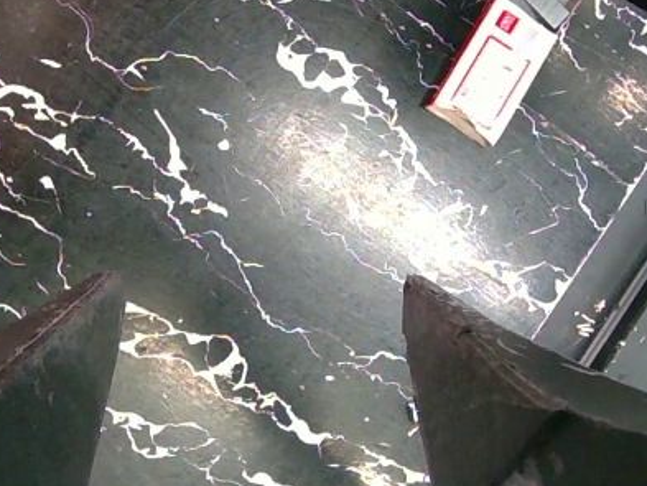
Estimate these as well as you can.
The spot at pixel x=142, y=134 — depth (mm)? 316 mm or so.
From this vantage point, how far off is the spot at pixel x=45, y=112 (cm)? It's roughly 30.6 cm from the lens.
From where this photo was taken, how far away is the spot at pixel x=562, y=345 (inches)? That's 14.9 in.
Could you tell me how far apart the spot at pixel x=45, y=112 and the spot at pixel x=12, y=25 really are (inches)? Around 1.8 in, point to point.
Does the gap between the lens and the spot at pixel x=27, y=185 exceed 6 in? Yep
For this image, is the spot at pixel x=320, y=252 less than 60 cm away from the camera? Yep
